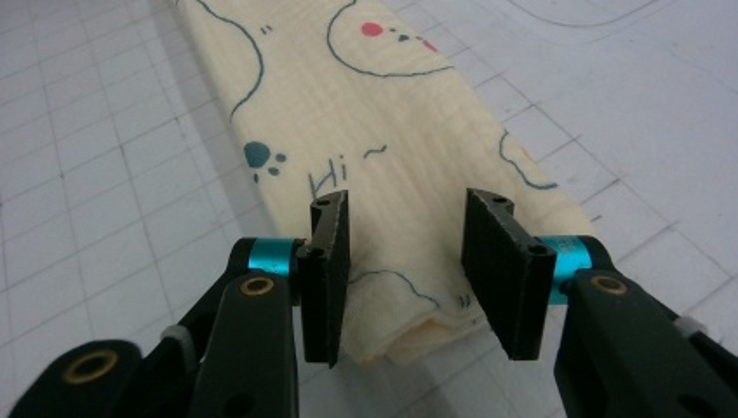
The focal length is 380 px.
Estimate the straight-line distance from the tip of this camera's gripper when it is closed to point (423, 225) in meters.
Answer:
0.014

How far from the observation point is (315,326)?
69 millimetres

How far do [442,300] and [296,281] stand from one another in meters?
0.036

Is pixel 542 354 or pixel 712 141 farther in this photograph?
pixel 712 141

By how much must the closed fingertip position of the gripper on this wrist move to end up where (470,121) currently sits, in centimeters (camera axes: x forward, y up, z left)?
(0.4, 3.3, -2.3)

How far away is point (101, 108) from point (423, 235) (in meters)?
0.153

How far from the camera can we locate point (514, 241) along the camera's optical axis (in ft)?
0.229

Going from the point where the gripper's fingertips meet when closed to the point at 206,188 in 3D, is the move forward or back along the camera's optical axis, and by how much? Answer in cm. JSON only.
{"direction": "forward", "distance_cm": 2.3}

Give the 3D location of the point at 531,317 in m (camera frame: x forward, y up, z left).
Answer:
(0.068, -0.020, -0.029)

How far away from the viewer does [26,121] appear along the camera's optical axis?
164mm

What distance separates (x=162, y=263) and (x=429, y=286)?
88 millimetres

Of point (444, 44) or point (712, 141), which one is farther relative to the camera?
point (444, 44)

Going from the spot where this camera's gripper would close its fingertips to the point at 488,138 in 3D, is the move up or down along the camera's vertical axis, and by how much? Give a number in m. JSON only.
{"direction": "up", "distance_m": 0.027}

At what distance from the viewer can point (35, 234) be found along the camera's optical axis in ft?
0.442

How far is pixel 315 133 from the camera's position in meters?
0.124

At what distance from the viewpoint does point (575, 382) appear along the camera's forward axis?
0.208 feet

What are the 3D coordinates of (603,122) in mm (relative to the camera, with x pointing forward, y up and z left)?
(131, 30, -82)

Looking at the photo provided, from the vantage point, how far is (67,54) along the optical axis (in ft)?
0.603

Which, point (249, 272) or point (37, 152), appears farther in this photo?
point (37, 152)

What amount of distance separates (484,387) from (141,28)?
0.217 meters

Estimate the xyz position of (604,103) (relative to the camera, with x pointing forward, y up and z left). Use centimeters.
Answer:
(13.5, 3.8, -8.5)

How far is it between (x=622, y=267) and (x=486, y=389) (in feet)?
0.172

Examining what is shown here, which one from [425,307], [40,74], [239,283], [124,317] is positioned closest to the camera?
[239,283]

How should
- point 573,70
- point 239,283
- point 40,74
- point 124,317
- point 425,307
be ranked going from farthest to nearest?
point 40,74, point 573,70, point 124,317, point 425,307, point 239,283

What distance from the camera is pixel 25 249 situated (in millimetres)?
132

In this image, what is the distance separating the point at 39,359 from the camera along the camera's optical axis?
11.2cm
